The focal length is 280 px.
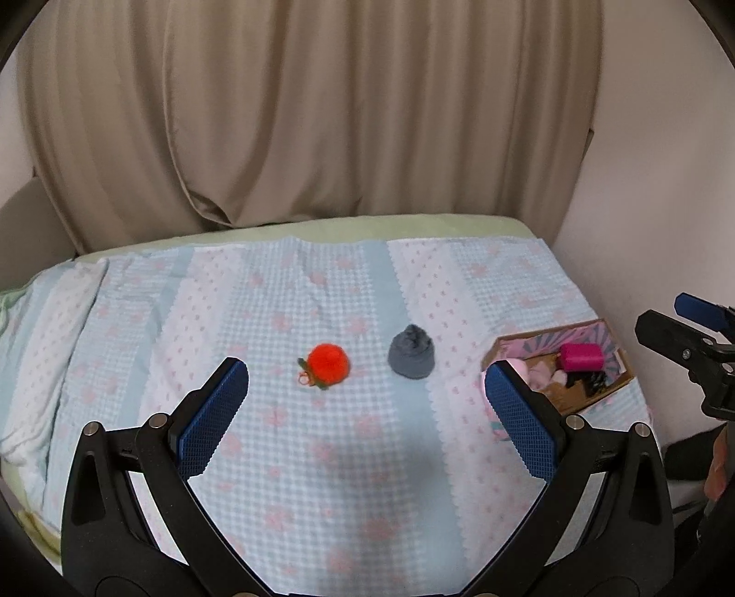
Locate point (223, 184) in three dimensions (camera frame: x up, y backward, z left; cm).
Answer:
(30.0, -71.4, 41.3)

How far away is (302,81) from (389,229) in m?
0.537

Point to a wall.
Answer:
(643,183)

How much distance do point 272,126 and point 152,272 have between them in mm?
597

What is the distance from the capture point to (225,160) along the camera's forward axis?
0.676 metres

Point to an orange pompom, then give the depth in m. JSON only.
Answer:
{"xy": [327, 362], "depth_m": 0.482}

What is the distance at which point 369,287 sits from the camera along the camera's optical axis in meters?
0.715

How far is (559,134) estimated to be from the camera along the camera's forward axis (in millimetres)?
690

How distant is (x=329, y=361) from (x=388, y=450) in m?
0.188

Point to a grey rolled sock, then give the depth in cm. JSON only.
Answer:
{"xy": [410, 357], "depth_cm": 49.3}

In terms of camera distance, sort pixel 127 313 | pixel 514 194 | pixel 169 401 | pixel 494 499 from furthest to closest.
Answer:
pixel 514 194 > pixel 127 313 > pixel 169 401 > pixel 494 499

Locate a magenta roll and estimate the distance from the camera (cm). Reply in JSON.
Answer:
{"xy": [581, 357], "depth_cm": 43.6}

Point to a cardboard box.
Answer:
(617, 383)

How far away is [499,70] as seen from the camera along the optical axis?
0.599 meters

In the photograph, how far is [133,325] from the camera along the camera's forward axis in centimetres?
57.1

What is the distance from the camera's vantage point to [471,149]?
80.5 cm

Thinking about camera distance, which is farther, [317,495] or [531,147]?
[531,147]

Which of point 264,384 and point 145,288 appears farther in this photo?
point 145,288

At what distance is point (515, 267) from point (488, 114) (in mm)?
499

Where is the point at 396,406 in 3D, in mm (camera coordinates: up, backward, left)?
(-217, -483, -57)

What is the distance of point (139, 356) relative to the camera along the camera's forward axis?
0.507 meters

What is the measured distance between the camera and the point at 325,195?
0.835 metres
